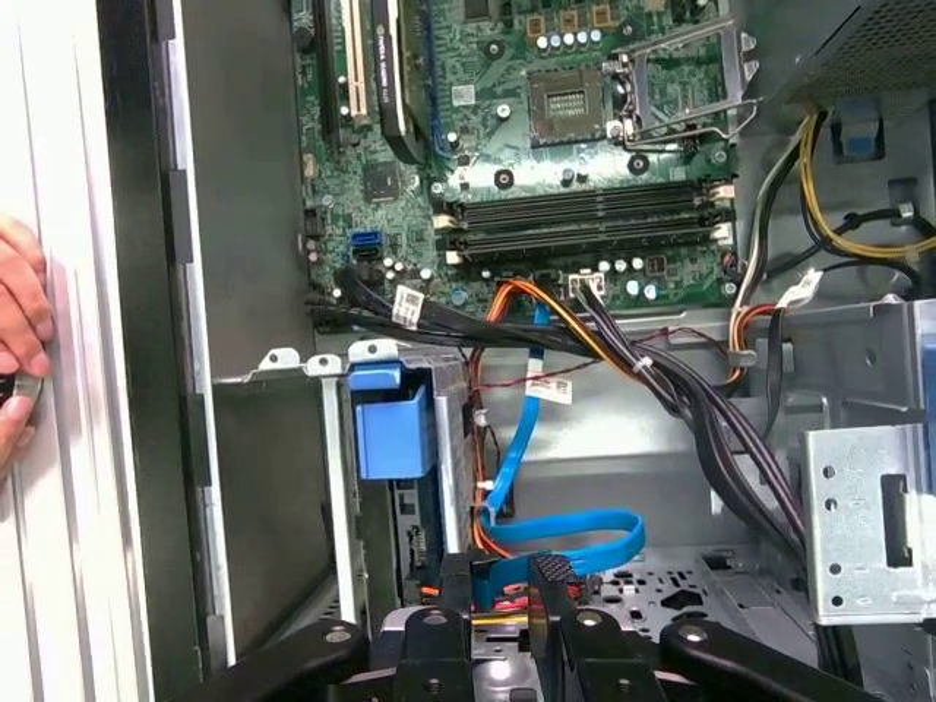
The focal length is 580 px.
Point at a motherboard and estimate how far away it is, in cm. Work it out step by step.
Location: (492, 142)
Endpoints: (303, 157), (733, 157)
Span in pixels = 733 - 303 = 430 px
Real span ~ 24.6 cm
Depth = focal length * real span / span in pixels = 580 * 24.6 / 430 = 33.2 cm
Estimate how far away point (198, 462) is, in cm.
19.7
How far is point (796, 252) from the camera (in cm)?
32.1
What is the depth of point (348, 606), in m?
0.206
